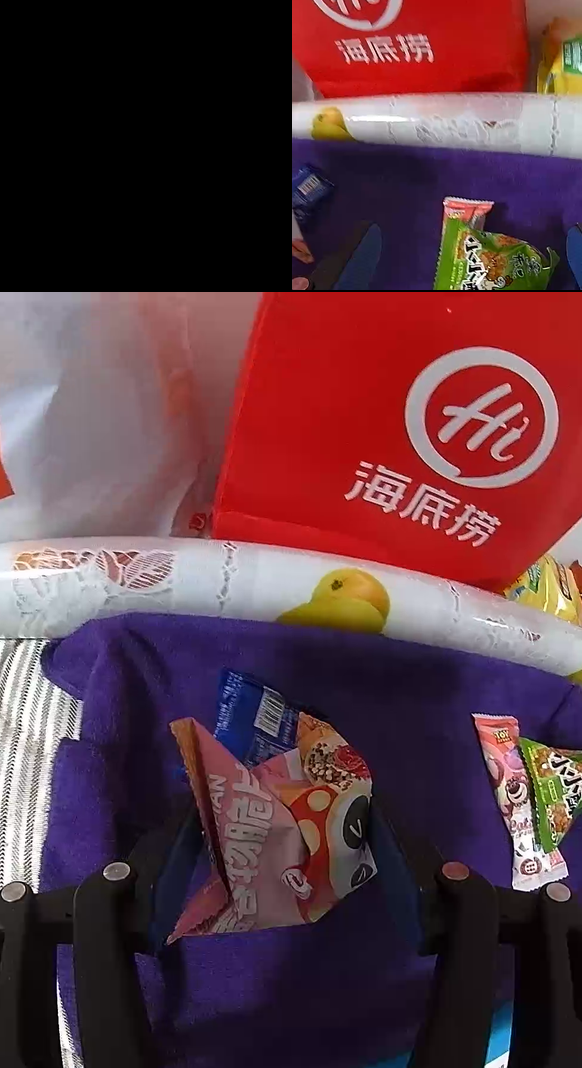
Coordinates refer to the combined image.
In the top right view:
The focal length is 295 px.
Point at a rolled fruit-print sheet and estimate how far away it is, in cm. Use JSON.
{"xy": [516, 124], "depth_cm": 20.3}
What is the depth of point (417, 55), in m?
0.226
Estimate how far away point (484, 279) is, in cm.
15.0
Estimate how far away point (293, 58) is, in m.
0.280
